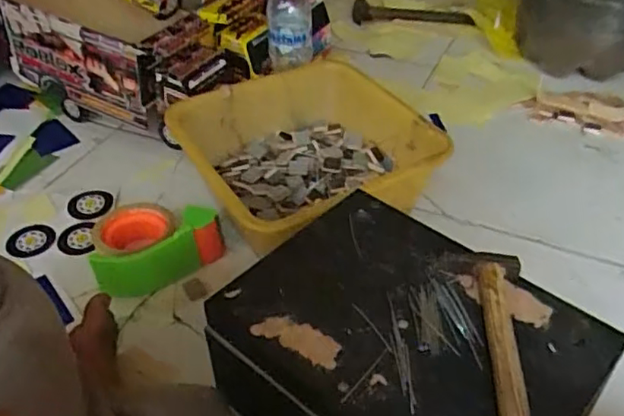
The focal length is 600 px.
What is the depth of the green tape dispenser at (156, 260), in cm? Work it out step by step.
Edges: (91, 252), (226, 251)
True size: about 15.9 cm
Size in the image = sqrt((226 - 91)^2 + (252 - 251)^2) = 135 px
Distance from the camera = focal length * true size / size in the image = 600 * 15.9 / 135 = 70.7 cm
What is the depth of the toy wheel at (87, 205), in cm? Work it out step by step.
Edges: (66, 205), (113, 205)
True size: about 6.1 cm
Size in the image = 113 - 66 = 47 px
Distance from the camera = focal length * true size / size in the image = 600 * 6.1 / 47 = 77.9 cm
